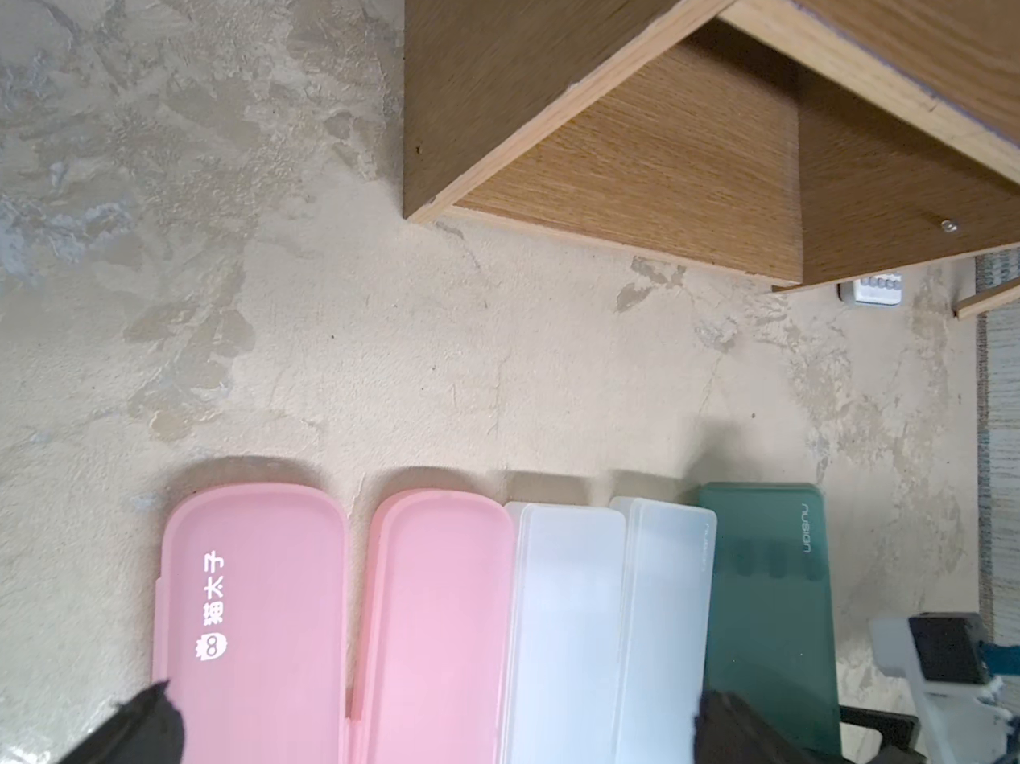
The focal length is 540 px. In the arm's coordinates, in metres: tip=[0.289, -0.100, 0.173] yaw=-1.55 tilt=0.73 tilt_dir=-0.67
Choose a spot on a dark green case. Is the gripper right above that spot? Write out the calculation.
Dark green case: at (768, 609)
Spot straight below the gripper: (274, 571)
Gap right in the picture ≈ 0.304 m
Gap up in the picture ≈ -0.052 m
Picture right, in the arm's axes = (cos(yaw), sin(yaw)) = (cos(-1.55), sin(-1.55)) = (0.021, -1.000)
Picture up, in the arm's axes = (-sin(yaw), cos(yaw)) = (1.000, 0.021)
Move = gap right × picture right + gap up × picture up = 0.304 × (0.021, -1.000) + (-0.052) × (1.000, 0.021) = (-0.046, -0.305) m
Target = tip + move = (0.289, -0.100) + (-0.046, -0.305) = (0.243, -0.405) m
Length of the move = √((-0.046)² + (-0.305)²) = 0.308 m
Lined up (within 0.02 m)? 0.308 ≥ 0.02, so no
